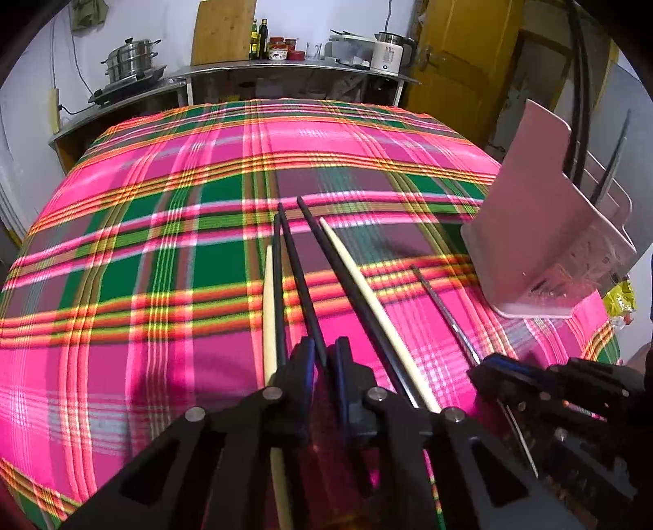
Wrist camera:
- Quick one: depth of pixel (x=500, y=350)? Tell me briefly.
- About 5.3 in.
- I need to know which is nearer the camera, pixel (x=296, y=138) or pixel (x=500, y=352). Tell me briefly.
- Pixel (x=500, y=352), by the look of it.
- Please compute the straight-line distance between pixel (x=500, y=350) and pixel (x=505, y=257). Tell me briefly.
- I get 2.6 in.
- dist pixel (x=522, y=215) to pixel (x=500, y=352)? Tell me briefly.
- roughly 3.7 in
